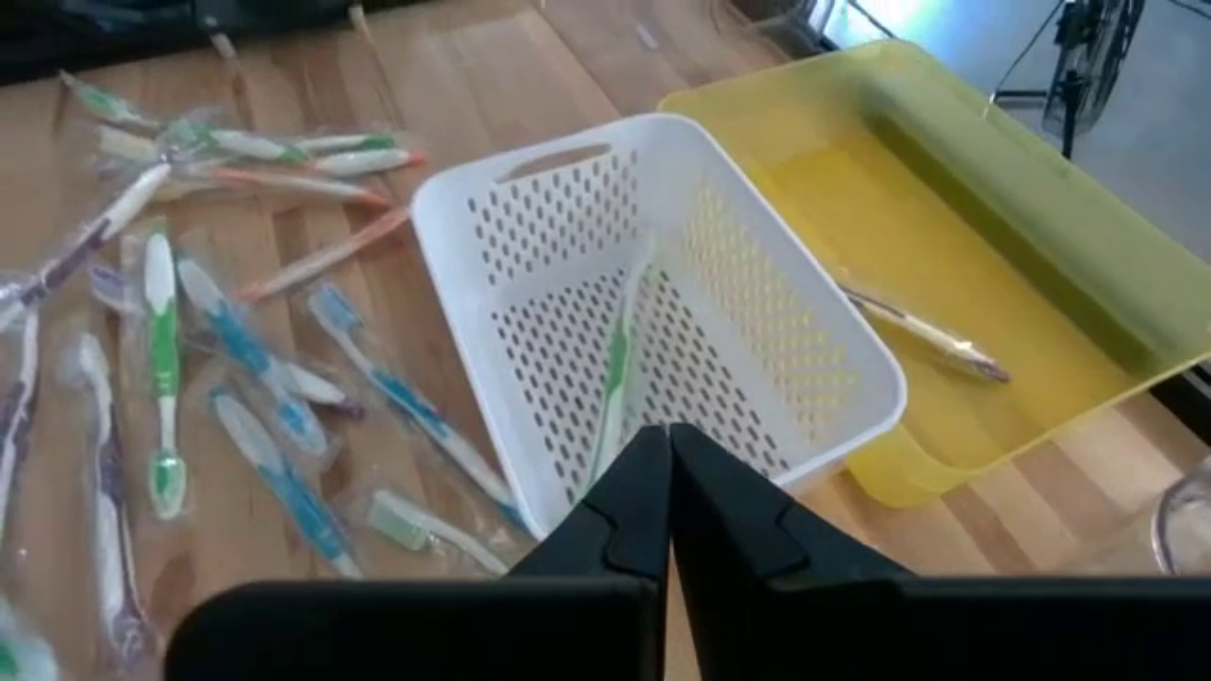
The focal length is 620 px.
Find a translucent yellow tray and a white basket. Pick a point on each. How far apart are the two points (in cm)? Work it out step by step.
Translucent yellow tray: at (943, 210), depth: about 39.3 cm
White basket: at (763, 366), depth: about 31.2 cm
Offset in the image plane: about 16.6 cm
Depth offset = 39.3 - 31.2 = 8.1 cm
Straight-line distance = sqrt(offset in the image plane^2 + depth offset^2) = sqrt(16.6^2 + 8.1^2) = 18.5 cm
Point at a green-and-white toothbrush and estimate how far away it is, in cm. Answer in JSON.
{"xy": [171, 473], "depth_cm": 28.3}
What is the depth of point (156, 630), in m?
0.25
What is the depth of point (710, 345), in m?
0.33
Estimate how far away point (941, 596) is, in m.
0.04
